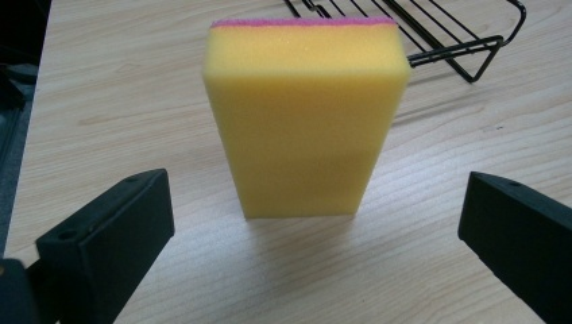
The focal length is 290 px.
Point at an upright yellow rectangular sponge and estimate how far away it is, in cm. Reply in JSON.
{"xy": [306, 115], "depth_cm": 11.0}
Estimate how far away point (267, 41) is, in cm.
10.3
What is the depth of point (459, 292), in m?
0.158
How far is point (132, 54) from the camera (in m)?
0.277
